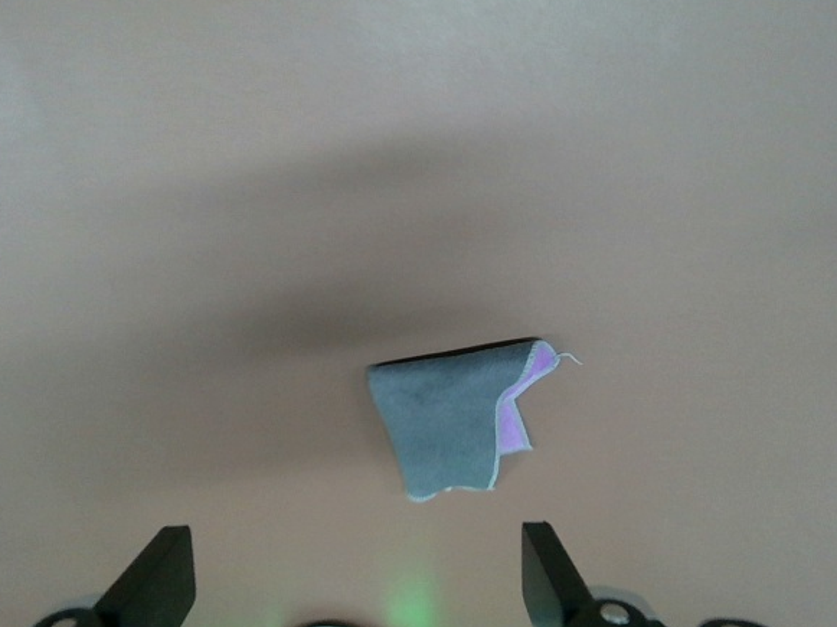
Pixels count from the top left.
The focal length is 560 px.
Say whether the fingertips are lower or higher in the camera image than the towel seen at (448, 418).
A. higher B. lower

B

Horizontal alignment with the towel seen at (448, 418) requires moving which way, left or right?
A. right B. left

A

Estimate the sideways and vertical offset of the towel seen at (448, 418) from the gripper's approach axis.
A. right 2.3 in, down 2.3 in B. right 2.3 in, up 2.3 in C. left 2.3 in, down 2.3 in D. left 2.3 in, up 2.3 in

A

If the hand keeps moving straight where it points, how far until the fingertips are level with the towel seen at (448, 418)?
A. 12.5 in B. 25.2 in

A

